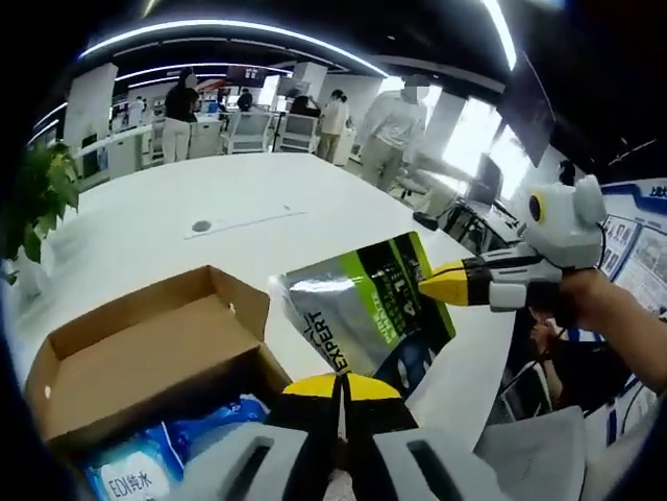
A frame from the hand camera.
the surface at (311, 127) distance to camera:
243.7 centimeters
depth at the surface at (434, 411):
23.0 centimeters
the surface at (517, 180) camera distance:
267.7 centimeters
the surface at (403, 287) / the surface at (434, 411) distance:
19.2 centimeters
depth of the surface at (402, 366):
15.0 centimeters
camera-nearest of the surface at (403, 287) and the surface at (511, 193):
The surface at (403, 287)
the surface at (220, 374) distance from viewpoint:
13.6 centimeters
